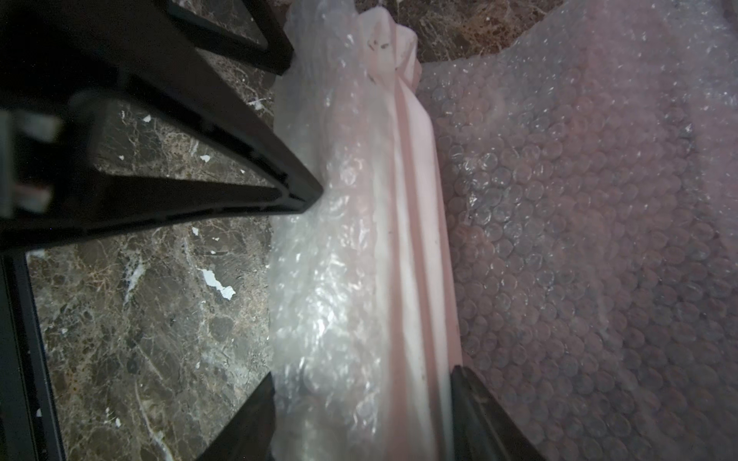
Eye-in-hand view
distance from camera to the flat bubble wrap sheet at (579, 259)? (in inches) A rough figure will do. ~6 in
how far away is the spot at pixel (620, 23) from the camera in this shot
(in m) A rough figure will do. ~0.17 m
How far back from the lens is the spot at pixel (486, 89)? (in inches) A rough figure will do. ~7 in
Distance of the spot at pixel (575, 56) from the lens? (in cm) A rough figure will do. ~17 cm
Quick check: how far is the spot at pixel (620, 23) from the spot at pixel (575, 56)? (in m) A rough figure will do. ~0.04 m
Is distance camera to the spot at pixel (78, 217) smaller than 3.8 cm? no
